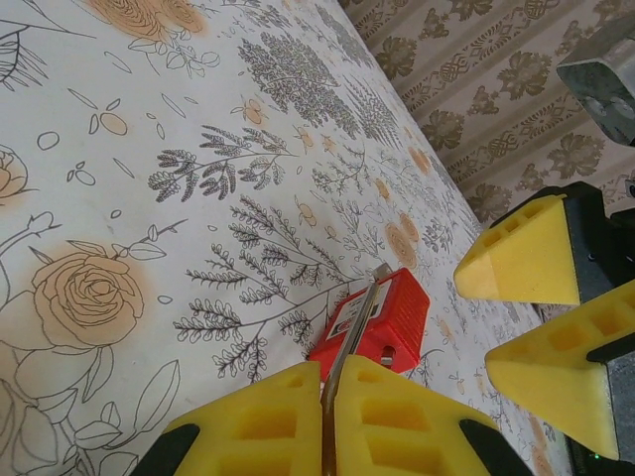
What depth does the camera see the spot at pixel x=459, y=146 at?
The spot at pixel x=459, y=146 lies at roughly 620 mm from the camera.
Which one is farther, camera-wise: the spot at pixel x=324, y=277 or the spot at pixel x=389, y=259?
As for the spot at pixel x=324, y=277 and the spot at pixel x=389, y=259, the farther away is the spot at pixel x=389, y=259.
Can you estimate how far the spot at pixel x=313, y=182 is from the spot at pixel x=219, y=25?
The spot at pixel x=219, y=25 and the spot at pixel x=313, y=182 sit about 113 mm from each other.
